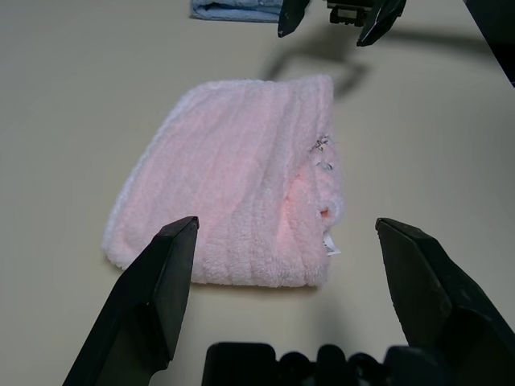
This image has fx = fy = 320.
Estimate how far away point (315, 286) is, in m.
0.183
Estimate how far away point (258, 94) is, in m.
0.262
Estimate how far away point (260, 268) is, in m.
0.174
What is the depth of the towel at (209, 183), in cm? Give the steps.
Physical size: about 14.9 cm
Edge pixels: (123, 187), (339, 179)
Size in the image = sqrt((339 - 123)^2 + (187 - 179)^2) = 216 px
Distance = focal length * physical size / size in the image = 320 * 14.9 / 216 = 22.1 cm
